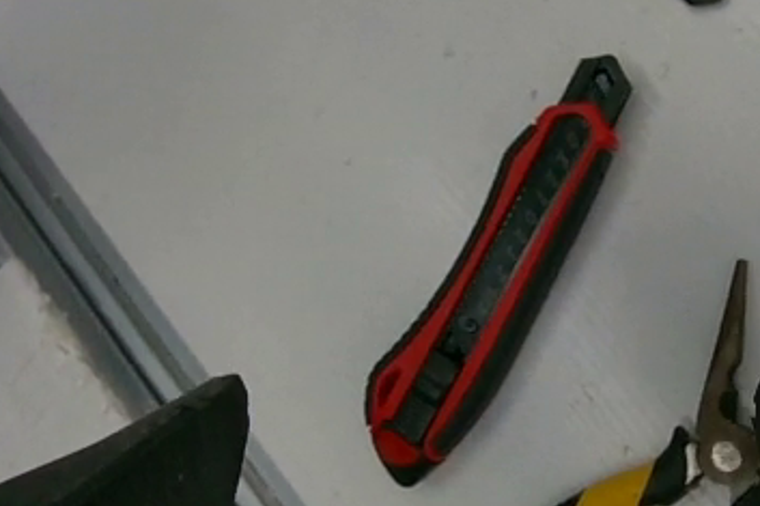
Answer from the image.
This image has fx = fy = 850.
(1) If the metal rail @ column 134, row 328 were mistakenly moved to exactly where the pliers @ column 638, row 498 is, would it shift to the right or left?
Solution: Right
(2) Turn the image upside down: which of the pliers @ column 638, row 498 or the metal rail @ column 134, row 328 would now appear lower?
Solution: The metal rail
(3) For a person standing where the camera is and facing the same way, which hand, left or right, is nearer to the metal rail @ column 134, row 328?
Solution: Left
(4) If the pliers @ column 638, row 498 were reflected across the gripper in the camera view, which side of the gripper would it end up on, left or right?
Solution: Left
